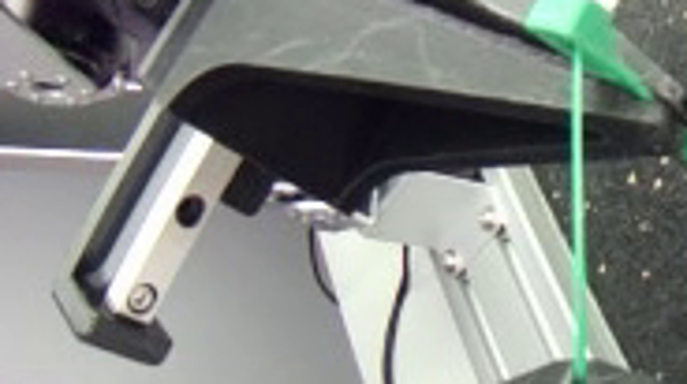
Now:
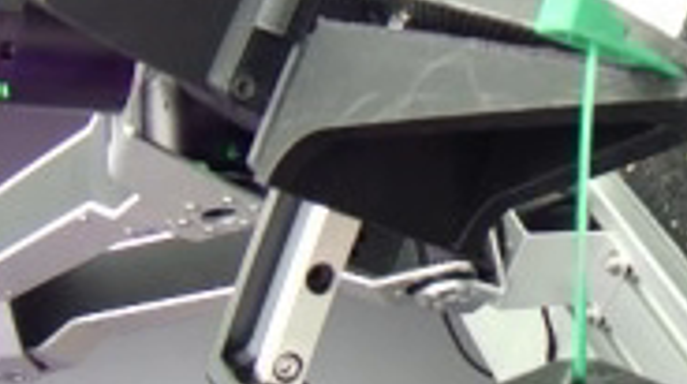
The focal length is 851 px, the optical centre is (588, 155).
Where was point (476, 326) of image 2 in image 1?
[333, 248]
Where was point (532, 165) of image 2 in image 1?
moved
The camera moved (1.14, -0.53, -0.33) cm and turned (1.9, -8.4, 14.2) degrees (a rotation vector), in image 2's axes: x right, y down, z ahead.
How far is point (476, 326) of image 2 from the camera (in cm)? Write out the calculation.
Same point in image 1: (333, 248)
Lens distortion: too large to triangulate
Depth by eye: about 67.8 cm
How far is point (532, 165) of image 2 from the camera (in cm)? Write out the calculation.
Same point in image 1: it moved, so can't triangulate
Depth by eye: about 15.2 cm
